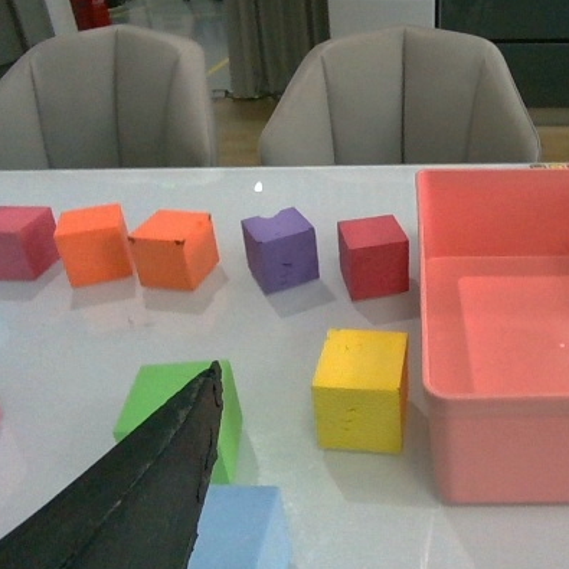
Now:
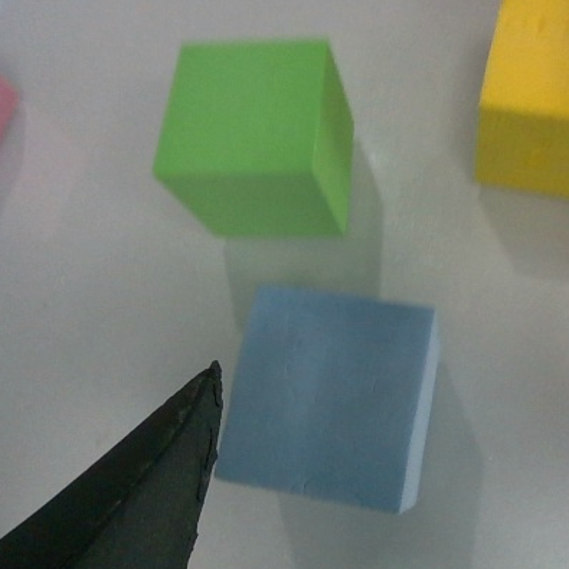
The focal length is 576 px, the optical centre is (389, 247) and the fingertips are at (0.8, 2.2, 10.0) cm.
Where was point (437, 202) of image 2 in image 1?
[295, 461]
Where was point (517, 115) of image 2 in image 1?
[333, 390]
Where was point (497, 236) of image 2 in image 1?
[334, 479]
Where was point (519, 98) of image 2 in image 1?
[333, 381]
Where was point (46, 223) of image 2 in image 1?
[4, 499]
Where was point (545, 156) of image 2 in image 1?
[354, 418]
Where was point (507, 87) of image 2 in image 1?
[327, 376]
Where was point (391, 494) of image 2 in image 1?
out of view
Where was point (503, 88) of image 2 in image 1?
[325, 377]
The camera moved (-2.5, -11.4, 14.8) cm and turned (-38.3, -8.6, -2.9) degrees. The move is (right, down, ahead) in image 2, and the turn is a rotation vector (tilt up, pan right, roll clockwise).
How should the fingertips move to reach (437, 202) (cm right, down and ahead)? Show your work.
In image 1: (295, 461)
Lens distortion: small
Without the rotation = (295, 461) rotated by (38.3, 8.6, 2.9) degrees = (386, 57)
Parallax in y = 57 - 202 = -145 px
Pixels from centre = 57 - 247 = -190 px
Depth = (focal length * move down - pixels from centre * move ahead) / parallax = (576 * (-11.4) - (-190) * 14.8) / (-145) = (-6566.4 - (-2812)) / (-145) = -3754.4 / (-145) = 25.9 cm
Right of the camera = (x - centre x) * depth / focal length = (437 - 389) * 25.9 / 576 = 2.2 cm
Down from the camera = (y - centre y) * depth / focal length = (202 - 247) * 25.9 / 576 = -2.0 cm
From the fingertips = (right, down, depth) - fingertips = (2.2, -2.0, 25.9) - (0.8, 2.2, 10.0) = (1.4, -4.2, 15.9) cm
Would closing now pinch that exact spot? no
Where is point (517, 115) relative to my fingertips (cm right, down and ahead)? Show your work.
In image 1: (333, 390)
Lens distortion: small
Without the rotation = (333, 390) rotated by (38.3, 8.6, 2.9) degrees = (425, -15)
Parallax in y = -15 - 115 = -130 px
Pixels from centre = -15 - 247 = -262 px
Depth = (focal length * move down - pixels from centre * move ahead) / parallax = (576 * (-11.4) - (-262) * 14.8) / (-130) = (-6566.4 - (-3877.6)) / (-130) = -2688.8 / (-130) = 20.7 cm
Right of the camera = (x - centre x) * depth / focal length = (517 - 389) * 20.7 / 576 = 4.6 cm
Down from the camera = (y - centre y) * depth / focal length = (115 - 247) * 20.7 / 576 = -4.7 cm
From the fingertips = (right, down, depth) - fingertips = (4.6, -4.7, 20.7) - (0.8, 2.2, 10.0) = (3.8, -6.9, 10.7) cm
Would closing now pinch that exact spot? no
